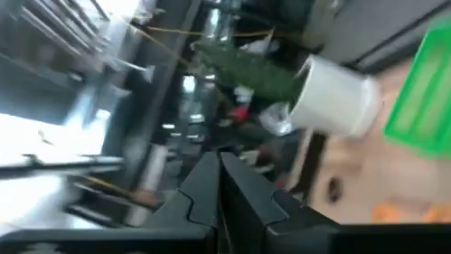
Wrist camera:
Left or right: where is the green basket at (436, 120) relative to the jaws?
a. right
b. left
a. right
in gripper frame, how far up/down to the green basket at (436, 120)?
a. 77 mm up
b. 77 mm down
b. 77 mm down
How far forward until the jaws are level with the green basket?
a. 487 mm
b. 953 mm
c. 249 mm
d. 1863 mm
c. 249 mm
